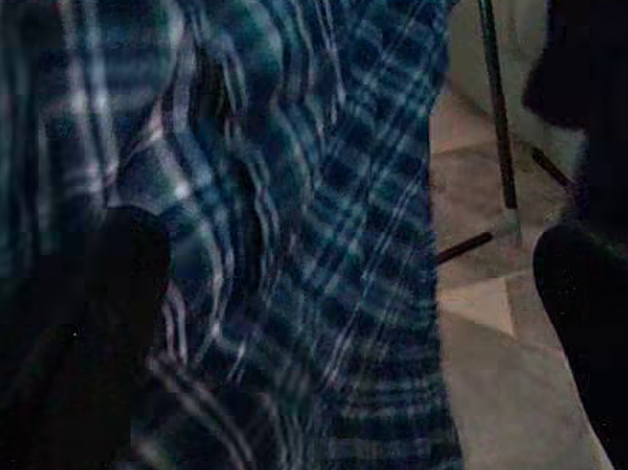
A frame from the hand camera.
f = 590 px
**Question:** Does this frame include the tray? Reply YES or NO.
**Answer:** NO.

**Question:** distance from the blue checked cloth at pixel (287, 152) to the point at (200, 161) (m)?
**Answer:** 0.033

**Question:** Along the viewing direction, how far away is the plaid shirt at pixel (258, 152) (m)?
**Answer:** 0.141

